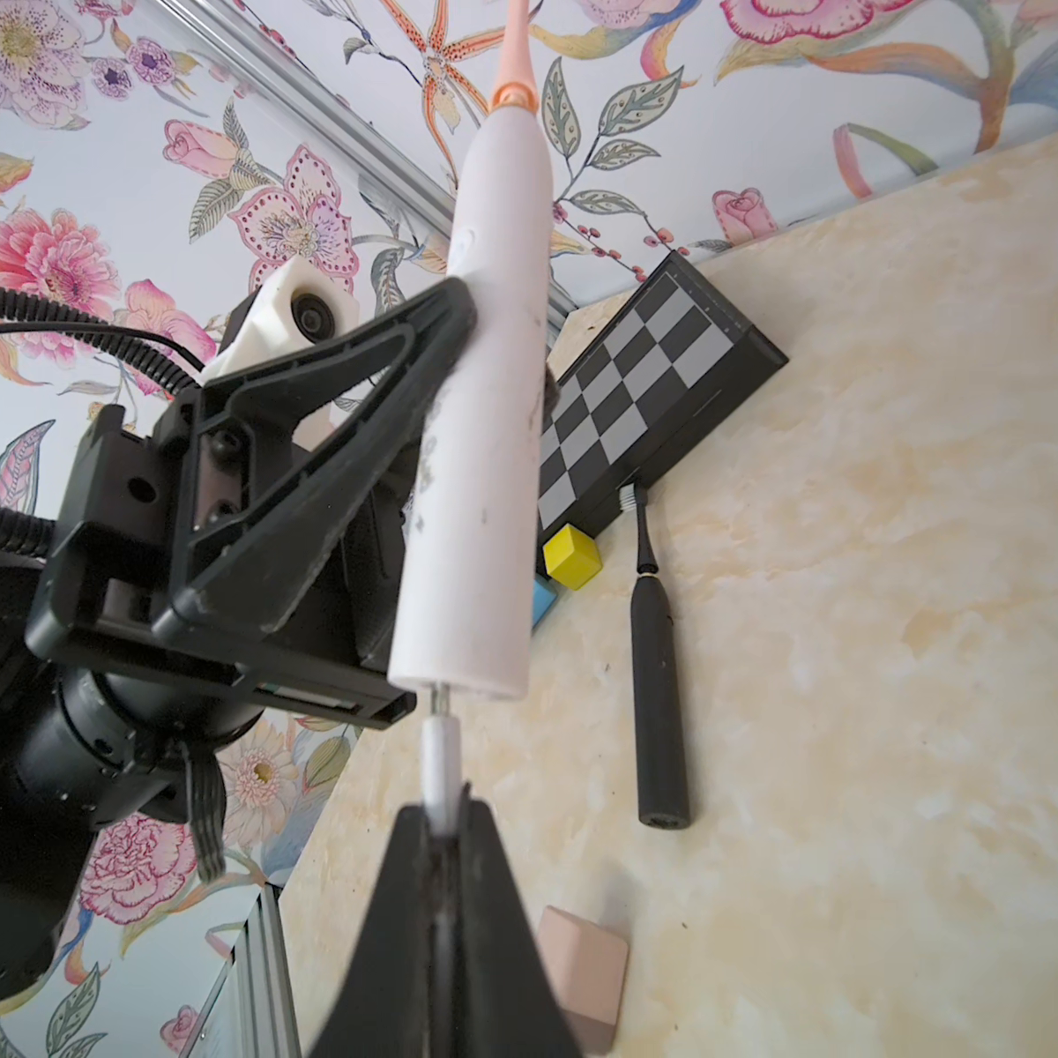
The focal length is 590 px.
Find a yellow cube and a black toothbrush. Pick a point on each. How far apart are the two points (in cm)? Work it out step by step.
Yellow cube: pixel (569, 553), depth ≈ 42.9 cm
Black toothbrush: pixel (664, 787), depth ≈ 28.9 cm
Gap in the image plane ≈ 9.8 cm
Depth gap = 42.9 - 28.9 = 14.0 cm
Total distance = √(gap in the image plane² + depth gap²) = √(9.8² + 14.0²) = 17.1 cm
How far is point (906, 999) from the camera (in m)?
0.202
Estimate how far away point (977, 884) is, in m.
0.200
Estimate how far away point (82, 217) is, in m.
0.583
